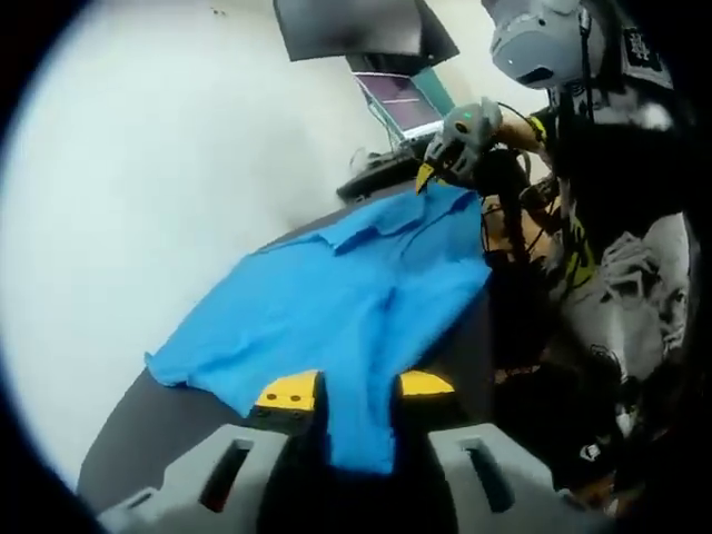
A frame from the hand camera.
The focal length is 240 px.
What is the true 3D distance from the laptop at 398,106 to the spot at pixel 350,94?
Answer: About 1.690 m apart.
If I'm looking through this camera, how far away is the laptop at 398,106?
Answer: About 0.554 m.
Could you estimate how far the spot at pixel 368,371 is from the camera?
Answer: The camera is 0.120 m from the spot at pixel 368,371.
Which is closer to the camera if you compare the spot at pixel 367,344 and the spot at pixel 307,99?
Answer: The spot at pixel 367,344, it seems.
